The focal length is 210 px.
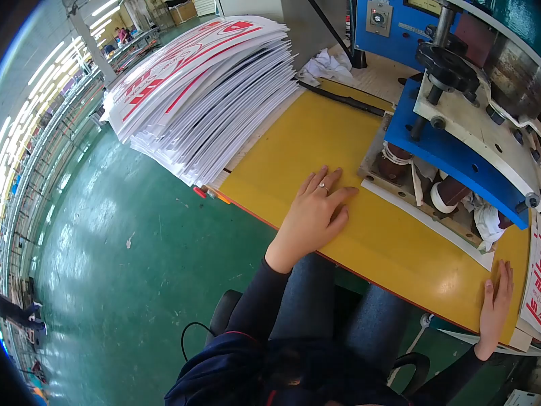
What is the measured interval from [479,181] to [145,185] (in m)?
1.914

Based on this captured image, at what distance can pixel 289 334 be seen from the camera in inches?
17.04

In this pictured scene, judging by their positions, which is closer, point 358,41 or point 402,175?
point 402,175

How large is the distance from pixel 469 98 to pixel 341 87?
0.348 metres

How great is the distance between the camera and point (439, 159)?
0.589 feet

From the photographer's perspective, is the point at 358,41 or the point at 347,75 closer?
the point at 358,41

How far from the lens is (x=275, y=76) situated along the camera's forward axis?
0.364 m

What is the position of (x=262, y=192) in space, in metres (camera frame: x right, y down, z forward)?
(-0.013, -0.018, 0.360)

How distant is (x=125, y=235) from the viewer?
137.3cm

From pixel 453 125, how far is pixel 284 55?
348mm

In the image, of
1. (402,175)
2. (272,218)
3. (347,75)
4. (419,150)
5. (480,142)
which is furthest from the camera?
(347,75)

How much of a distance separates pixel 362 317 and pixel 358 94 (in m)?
0.552

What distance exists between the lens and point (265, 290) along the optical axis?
0.329 m

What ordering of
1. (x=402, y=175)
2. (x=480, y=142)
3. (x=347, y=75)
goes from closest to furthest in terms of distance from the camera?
1. (x=480, y=142)
2. (x=402, y=175)
3. (x=347, y=75)

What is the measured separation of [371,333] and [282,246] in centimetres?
35.3

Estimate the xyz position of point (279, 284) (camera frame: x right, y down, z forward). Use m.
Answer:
(0.013, 0.138, 0.332)

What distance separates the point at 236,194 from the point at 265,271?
14.2cm

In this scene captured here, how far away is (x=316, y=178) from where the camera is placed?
13.09 inches

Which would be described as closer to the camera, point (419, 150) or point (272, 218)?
point (419, 150)

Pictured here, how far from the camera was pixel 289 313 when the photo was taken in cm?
46.0

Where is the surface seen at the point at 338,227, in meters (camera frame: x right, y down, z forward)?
(0.099, 0.036, 0.291)

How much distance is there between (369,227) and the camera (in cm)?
30.0

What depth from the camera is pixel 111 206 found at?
1.550 metres
